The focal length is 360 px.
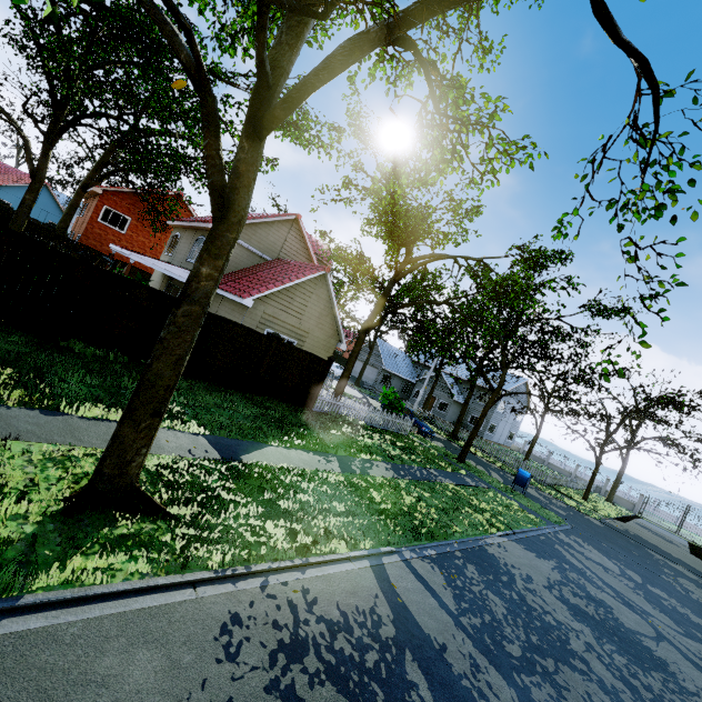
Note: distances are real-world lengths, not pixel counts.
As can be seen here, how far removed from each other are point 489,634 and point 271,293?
48.7 ft

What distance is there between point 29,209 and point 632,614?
2522 cm

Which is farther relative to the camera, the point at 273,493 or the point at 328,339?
the point at 328,339

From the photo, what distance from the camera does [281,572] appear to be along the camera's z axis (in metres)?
5.02

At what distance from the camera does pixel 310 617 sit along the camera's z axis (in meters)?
4.43

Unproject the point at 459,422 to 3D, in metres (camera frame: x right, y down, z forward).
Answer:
(9.80, 6.49, 32.19)

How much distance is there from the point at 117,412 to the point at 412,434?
746 inches

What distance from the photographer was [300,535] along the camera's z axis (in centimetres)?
600

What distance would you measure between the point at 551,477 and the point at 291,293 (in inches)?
1035

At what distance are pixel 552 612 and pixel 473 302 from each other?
669 inches

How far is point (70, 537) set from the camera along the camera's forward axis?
13.0ft

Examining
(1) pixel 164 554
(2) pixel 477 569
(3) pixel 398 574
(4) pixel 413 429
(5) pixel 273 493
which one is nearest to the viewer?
(1) pixel 164 554

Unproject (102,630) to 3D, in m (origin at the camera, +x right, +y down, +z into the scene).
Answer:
(-2.25, 2.53, 3.21)

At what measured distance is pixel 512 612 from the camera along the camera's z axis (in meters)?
6.74

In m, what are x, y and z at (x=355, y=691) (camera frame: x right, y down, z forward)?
(0.05, 3.56, 3.71)

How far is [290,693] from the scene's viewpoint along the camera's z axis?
3386mm

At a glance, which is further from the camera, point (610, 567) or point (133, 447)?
point (610, 567)

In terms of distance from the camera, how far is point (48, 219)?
46069 millimetres

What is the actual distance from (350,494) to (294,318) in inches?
451

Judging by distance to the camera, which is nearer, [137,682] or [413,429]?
[137,682]

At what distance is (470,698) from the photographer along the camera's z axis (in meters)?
4.29

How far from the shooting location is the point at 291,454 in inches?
372

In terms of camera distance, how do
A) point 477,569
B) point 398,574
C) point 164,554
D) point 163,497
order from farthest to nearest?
point 477,569, point 398,574, point 163,497, point 164,554
